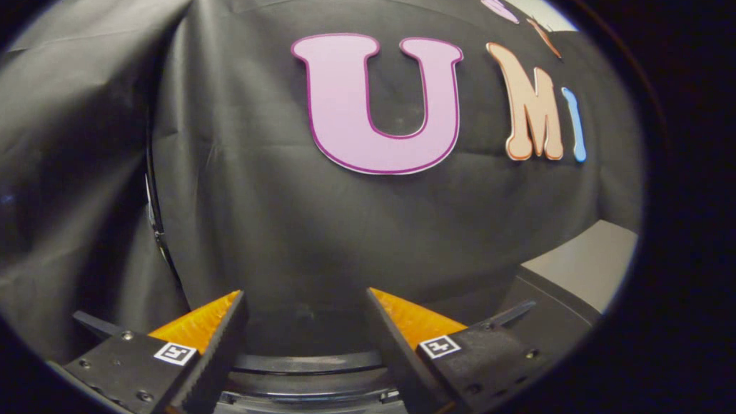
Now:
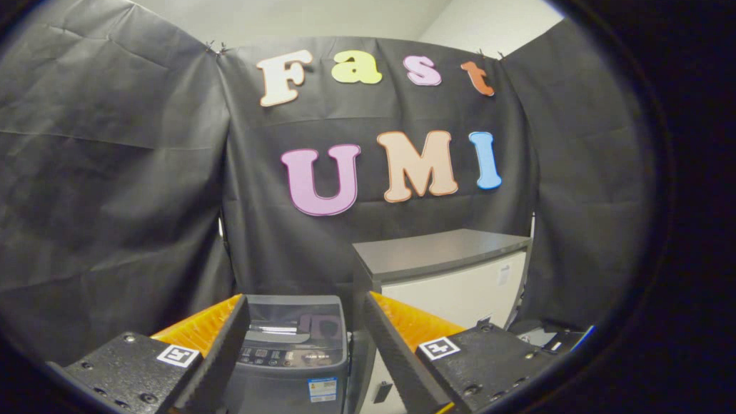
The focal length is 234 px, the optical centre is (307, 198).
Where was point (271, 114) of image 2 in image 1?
out of view
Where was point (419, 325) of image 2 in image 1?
on the gripper
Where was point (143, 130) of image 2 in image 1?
out of view
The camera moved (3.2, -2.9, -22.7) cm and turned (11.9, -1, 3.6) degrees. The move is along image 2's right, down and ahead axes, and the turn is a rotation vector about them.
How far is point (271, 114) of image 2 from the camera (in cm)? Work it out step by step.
Match in image 1: out of view, so can't triangulate
Depth by eye: about 42.2 cm
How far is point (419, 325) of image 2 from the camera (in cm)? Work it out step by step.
Match in image 1: it moves with the camera, so can't triangulate
Depth by eye: about 8.6 cm
